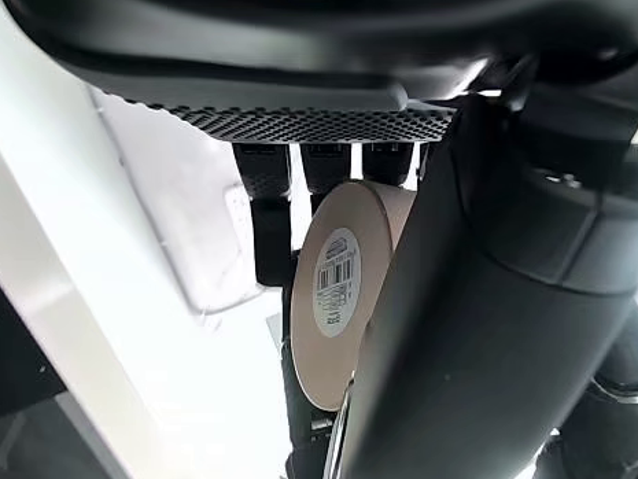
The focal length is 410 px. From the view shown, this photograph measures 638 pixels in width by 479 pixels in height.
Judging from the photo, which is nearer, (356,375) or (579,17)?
(579,17)

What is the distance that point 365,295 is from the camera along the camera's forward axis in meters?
0.108

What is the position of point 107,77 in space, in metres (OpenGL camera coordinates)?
(-0.030, 0.024, -0.063)

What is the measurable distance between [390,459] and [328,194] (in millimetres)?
90

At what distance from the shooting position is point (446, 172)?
0.214 ft

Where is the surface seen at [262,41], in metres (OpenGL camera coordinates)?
(-0.007, 0.026, -0.054)

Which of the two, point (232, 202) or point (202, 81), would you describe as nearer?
point (202, 81)

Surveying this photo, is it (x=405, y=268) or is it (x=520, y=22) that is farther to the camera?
(x=405, y=268)

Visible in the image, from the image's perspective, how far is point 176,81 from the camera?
62mm

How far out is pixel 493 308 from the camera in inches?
2.51

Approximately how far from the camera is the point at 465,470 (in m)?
0.076

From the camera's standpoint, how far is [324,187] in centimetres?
16.1

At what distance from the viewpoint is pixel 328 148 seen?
14.6 centimetres

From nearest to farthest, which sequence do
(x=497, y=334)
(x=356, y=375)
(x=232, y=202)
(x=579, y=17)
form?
(x=579, y=17) → (x=497, y=334) → (x=356, y=375) → (x=232, y=202)

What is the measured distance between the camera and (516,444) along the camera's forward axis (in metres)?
0.072

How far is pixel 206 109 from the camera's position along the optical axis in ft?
0.254

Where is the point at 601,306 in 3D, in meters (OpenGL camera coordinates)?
(0.041, -0.010, -0.057)

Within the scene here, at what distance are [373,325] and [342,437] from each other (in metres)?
0.030

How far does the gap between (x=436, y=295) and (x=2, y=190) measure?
310mm

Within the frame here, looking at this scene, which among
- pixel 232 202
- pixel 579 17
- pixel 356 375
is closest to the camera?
pixel 579 17

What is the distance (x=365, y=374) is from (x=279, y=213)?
88 millimetres

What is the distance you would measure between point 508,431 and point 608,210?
0.043 metres
